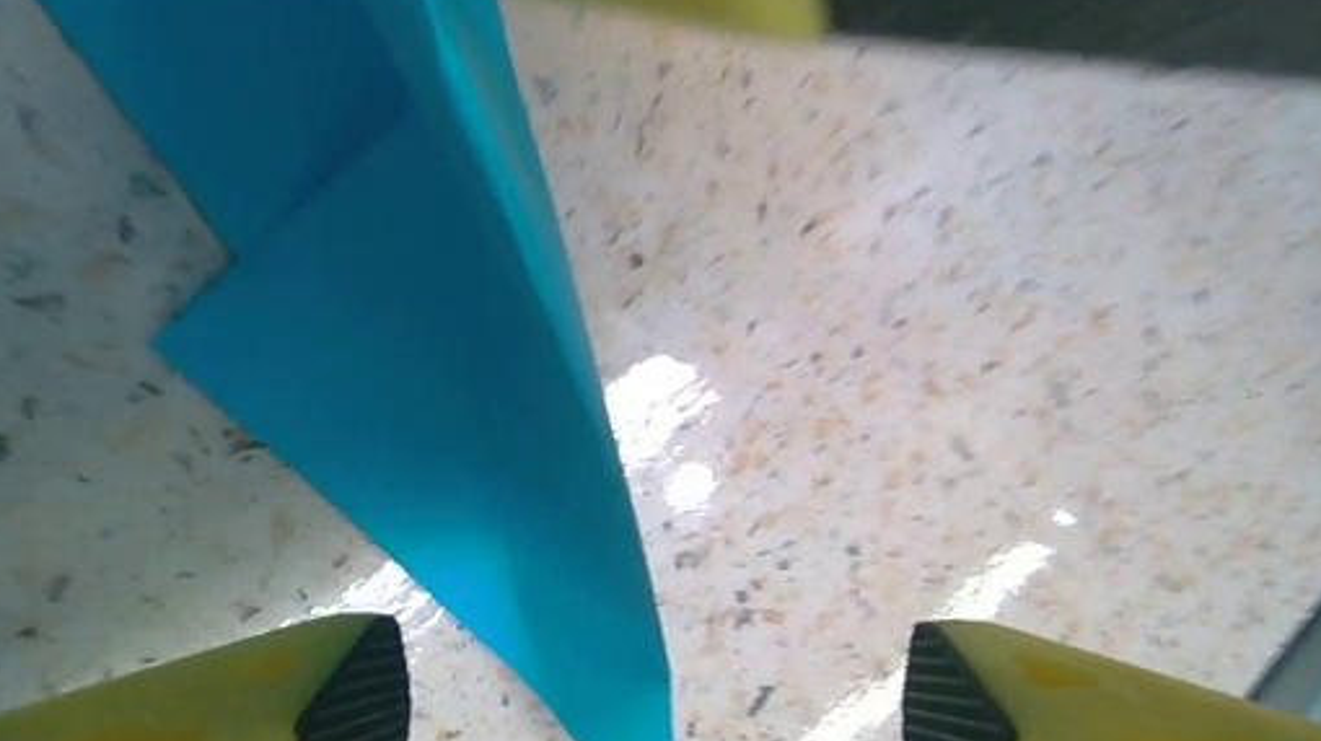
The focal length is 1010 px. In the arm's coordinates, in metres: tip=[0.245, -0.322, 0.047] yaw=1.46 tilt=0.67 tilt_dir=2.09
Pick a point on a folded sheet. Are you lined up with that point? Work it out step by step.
Folded sheet: at (423, 325)
Where the gripper would land if it went straight down: (490, 542)
Error right in the image ~ -0.008 m
Error up in the image ~ 0.028 m
Image right, in the arm's axes = (cos(yaw), sin(yaw)) = (cos(1.46), sin(1.46)) = (0.111, 0.994)
Image up, in the arm's axes = (-sin(yaw), cos(yaw)) = (-0.994, 0.111)
Move = error right * image right + error up * image up = -0.008 * (0.111, 0.994) + 0.028 * (-0.994, 0.111) = (-0.029, -0.005) m
Goal = tip + move = (0.245, -0.322) + (-0.029, -0.005) = (0.216, -0.327) m
Length of the move = sqrt((-0.029)**2 + (-0.005)**2) = 0.029 m
Lined up (within 0.02 m)? 0.029 >= 0.02, so no
